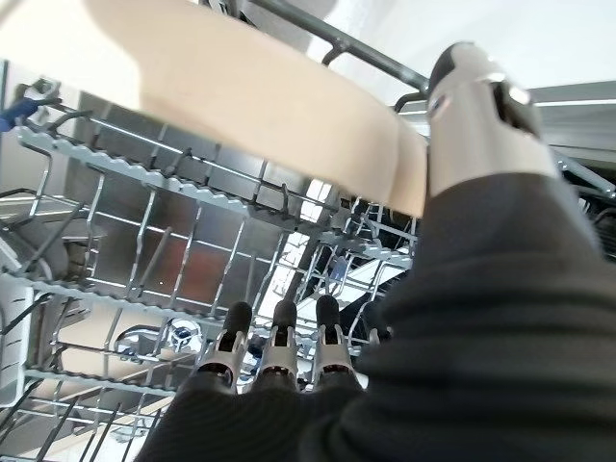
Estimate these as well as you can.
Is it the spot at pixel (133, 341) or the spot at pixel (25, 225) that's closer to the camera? The spot at pixel (25, 225).
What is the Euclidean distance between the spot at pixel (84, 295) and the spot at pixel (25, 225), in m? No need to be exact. 0.09 meters.
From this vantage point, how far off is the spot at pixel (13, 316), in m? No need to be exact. 0.22 meters.
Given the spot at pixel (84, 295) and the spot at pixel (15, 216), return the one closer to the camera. The spot at pixel (84, 295).
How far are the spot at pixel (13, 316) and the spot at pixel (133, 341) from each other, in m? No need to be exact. 0.09 meters.
